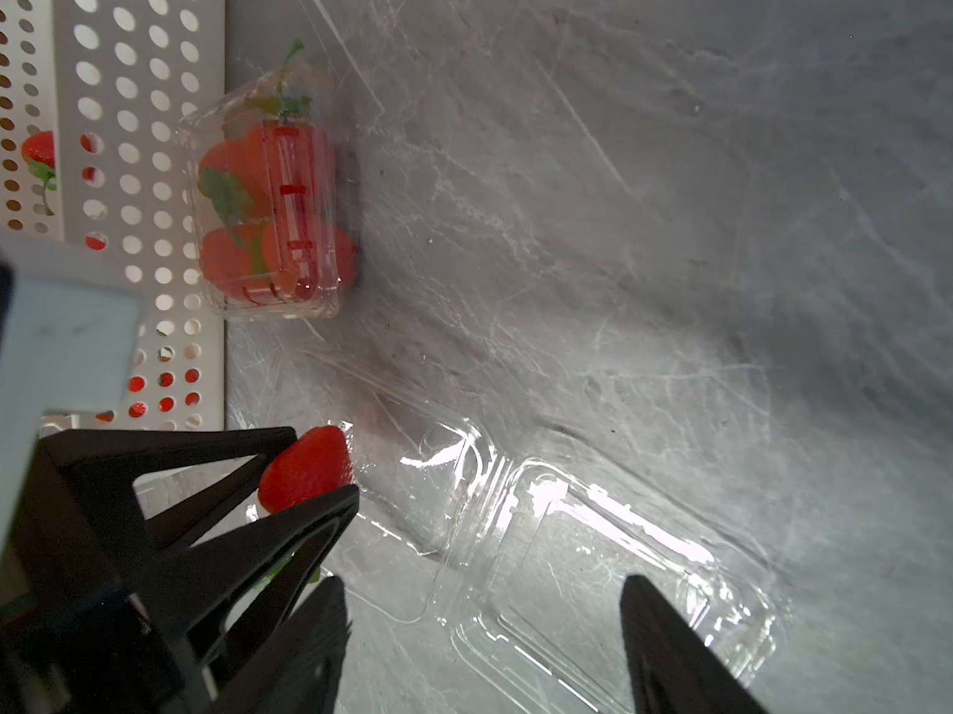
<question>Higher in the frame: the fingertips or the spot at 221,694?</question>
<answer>the fingertips</answer>
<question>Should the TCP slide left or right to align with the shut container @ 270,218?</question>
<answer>left</answer>
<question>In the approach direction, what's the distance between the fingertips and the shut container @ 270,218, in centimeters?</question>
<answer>13.3cm</answer>
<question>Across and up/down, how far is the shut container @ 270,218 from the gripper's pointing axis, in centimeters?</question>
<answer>left 9.9cm / up 5.8cm</answer>
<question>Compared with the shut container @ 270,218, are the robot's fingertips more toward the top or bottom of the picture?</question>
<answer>bottom</answer>
